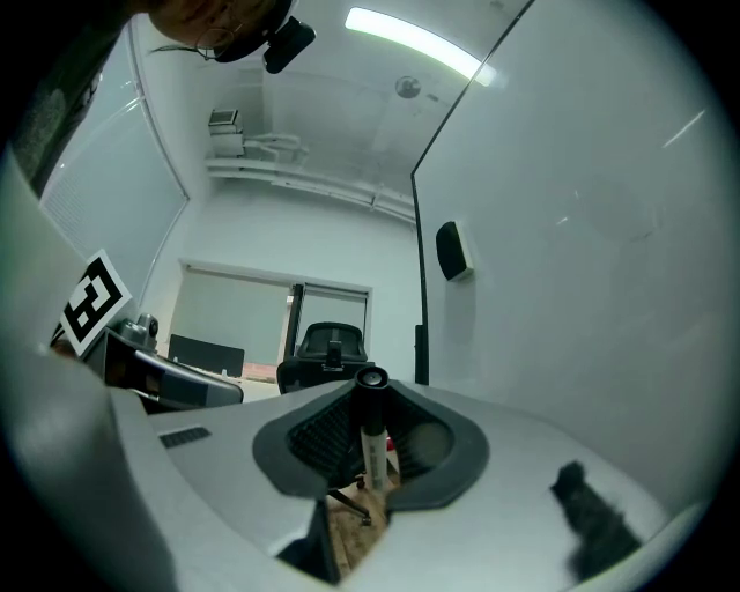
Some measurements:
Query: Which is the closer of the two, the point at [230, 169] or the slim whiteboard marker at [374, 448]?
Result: The slim whiteboard marker at [374, 448].
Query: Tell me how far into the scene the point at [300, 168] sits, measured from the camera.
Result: About 1.599 m.
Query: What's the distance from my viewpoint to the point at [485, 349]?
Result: About 0.231 m.
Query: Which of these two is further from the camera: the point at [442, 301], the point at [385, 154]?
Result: The point at [385, 154].
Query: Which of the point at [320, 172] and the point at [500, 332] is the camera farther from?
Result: The point at [320, 172].
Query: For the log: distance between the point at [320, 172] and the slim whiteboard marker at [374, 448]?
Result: About 2.247 m.
